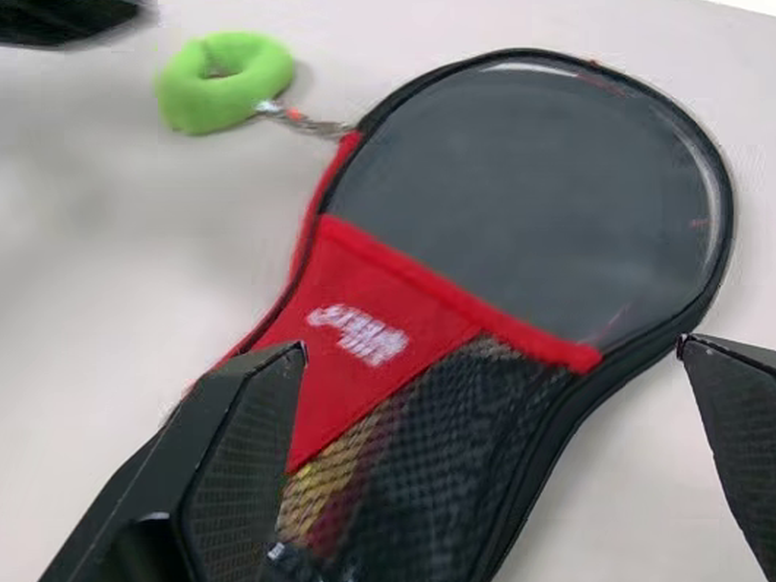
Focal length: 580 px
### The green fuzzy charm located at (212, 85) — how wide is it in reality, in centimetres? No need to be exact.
8 cm.

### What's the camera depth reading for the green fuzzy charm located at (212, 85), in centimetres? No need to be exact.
30 cm.

